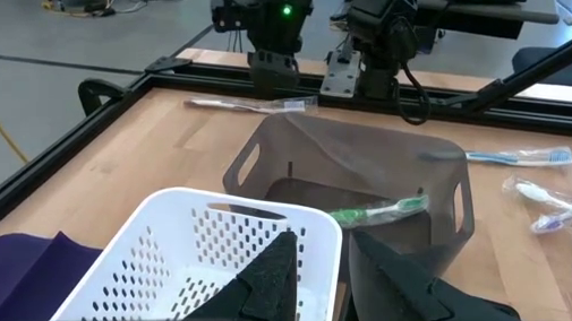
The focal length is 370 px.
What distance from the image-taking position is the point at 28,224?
36.3 centimetres

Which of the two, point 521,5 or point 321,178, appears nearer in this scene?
point 321,178

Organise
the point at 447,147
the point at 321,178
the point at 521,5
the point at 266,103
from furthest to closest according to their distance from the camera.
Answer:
the point at 521,5 → the point at 266,103 → the point at 321,178 → the point at 447,147

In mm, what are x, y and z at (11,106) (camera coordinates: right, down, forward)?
(-1709, -334, 2286)

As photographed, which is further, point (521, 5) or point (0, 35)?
point (0, 35)

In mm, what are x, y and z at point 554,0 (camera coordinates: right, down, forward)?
(590, -351, 816)

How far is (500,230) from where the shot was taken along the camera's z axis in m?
0.366

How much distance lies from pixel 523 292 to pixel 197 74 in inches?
21.88

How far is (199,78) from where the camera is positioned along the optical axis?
23.92 inches

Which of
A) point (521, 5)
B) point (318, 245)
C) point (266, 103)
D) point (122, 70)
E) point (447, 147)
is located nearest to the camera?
point (318, 245)

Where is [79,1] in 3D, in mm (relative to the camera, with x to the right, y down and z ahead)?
(-2196, -1692, 3968)

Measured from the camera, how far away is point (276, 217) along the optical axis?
27.7 centimetres

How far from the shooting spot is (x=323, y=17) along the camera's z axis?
3.408 meters

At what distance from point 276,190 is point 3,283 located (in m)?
0.260

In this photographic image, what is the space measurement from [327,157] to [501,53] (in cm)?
309.1

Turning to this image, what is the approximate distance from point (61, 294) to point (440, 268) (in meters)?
0.303

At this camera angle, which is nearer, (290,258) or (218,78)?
(290,258)

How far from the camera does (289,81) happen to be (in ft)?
1.350

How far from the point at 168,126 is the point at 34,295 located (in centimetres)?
28.0

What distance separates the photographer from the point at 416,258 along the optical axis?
26.1 centimetres

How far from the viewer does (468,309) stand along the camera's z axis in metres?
0.061

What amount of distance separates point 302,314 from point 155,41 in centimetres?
337.3

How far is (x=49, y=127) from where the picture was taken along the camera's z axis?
2100mm
